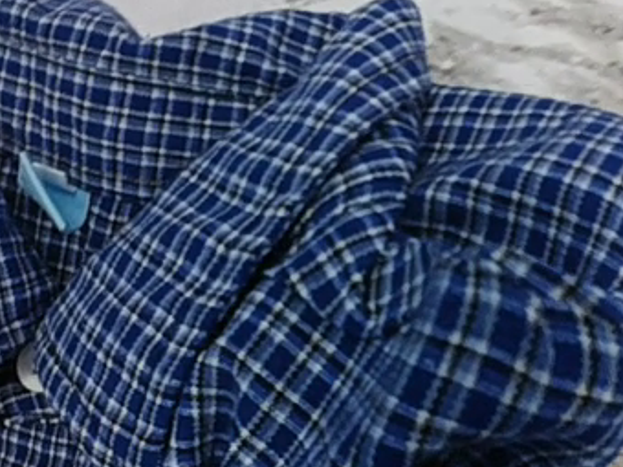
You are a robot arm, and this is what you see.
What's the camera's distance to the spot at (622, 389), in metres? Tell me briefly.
From the lens, the spot at (622, 389) is about 0.068 m away.
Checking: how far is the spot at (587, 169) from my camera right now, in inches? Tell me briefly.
The distance between the lens and the spot at (587, 169) is 3.3 in.
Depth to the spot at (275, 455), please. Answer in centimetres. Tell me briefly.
The spot at (275, 455) has a depth from the camera of 8.8 cm.
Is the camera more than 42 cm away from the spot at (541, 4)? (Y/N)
N.
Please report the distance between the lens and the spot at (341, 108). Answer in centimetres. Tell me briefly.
The estimated depth of the spot at (341, 108) from the camera is 11.0 cm.
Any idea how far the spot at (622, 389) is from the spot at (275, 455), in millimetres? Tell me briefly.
Measured point to point, the spot at (622, 389) and the spot at (275, 455) are 49 mm apart.
